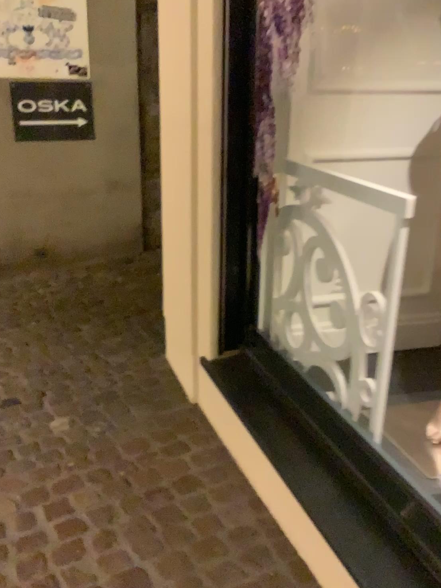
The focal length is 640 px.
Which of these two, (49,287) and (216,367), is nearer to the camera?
(216,367)

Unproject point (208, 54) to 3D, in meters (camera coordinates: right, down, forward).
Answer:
(-0.04, -0.86, 2.29)

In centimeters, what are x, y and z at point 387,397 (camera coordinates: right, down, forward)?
(74, 46, 286)

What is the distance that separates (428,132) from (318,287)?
2.34 feet

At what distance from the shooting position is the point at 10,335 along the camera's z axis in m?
3.59

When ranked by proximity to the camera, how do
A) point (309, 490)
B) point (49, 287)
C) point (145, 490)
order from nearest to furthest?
point (309, 490)
point (145, 490)
point (49, 287)

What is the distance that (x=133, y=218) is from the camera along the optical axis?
4963mm

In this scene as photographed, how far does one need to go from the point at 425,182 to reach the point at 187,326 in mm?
1121

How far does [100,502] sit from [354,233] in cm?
133

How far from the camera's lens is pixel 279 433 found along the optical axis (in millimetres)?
2061

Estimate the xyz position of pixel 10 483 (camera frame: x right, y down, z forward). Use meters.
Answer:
(-0.74, 0.67, 2.26)

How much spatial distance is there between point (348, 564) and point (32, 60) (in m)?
3.92

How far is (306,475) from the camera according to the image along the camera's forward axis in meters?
1.85

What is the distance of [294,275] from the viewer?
94.2 inches

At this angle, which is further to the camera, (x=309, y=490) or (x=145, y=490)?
(x=145, y=490)

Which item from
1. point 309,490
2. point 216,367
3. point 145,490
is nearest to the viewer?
point 309,490

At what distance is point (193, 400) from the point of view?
2.79 metres

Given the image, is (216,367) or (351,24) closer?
(351,24)

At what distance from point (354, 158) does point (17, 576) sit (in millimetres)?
1752

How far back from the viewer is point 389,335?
1.90 m

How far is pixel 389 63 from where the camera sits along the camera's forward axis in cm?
225

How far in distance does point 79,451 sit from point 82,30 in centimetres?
314

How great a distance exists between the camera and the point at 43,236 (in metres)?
4.76
